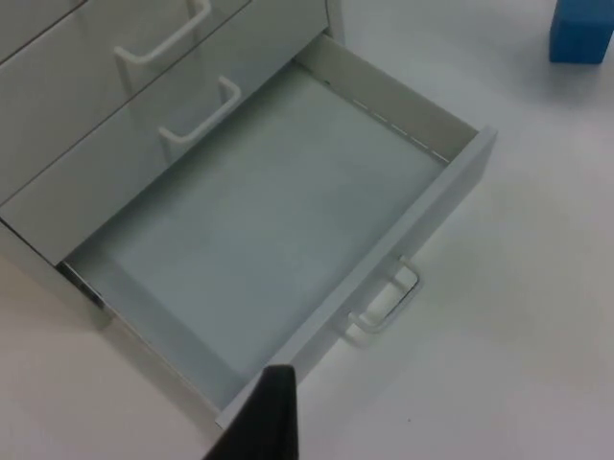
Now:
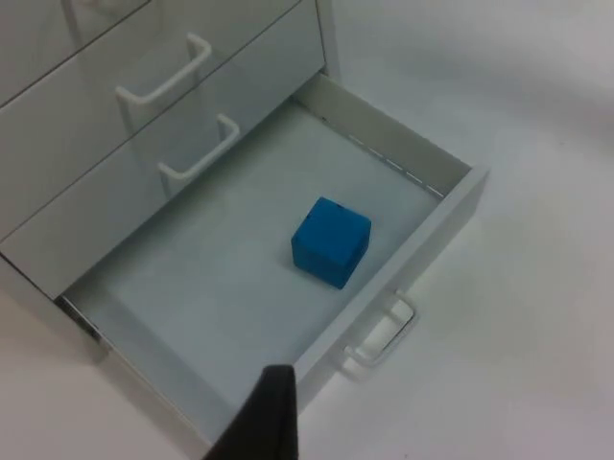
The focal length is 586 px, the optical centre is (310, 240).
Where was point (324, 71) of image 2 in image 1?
[328, 32]
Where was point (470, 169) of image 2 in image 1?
[477, 132]
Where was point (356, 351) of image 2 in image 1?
[359, 317]
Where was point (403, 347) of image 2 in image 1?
[407, 313]
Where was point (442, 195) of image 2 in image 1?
[448, 161]
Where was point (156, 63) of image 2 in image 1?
[155, 22]
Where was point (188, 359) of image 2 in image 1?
[191, 326]
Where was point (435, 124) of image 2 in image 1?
[441, 87]
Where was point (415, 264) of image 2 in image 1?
[420, 231]
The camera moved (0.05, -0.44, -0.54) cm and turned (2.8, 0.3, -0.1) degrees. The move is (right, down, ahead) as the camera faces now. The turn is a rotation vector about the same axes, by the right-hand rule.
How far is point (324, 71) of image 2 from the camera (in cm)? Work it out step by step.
In image 1: (328, 32)
Lens distortion: small
Without the rotation = (328, 32) rotated by (-2.8, -0.3, 0.1) degrees = (325, 64)
Shift in y = 64 - 71 = -7 px, too small to triangulate
Estimated depth ~ 55.8 cm
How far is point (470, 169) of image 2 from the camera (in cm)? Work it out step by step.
In image 1: (477, 132)
Lens distortion: small
Without the rotation = (477, 132) rotated by (-2.8, -0.3, 0.1) degrees = (473, 162)
Shift in y = 162 - 169 = -7 px, too small to triangulate
Estimated depth ~ 50.4 cm
